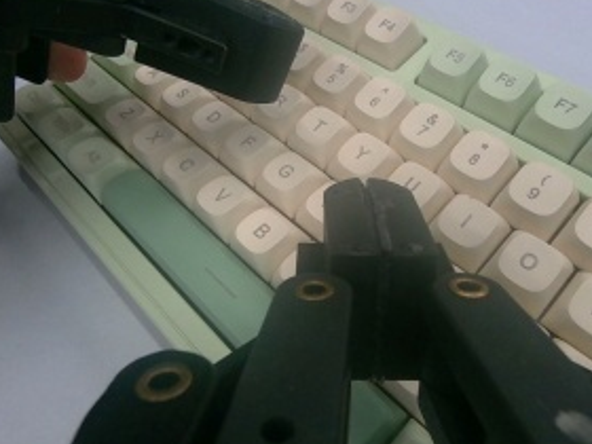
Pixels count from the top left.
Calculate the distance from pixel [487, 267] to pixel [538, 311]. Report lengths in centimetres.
1.6 centimetres.

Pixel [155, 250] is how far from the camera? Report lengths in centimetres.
14.1 centimetres.

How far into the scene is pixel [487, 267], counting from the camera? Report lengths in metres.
0.115 metres.

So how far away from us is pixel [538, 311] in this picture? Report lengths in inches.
4.3 inches.

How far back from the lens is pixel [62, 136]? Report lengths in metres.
0.171 metres.

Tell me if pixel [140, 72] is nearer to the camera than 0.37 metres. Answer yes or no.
Yes.

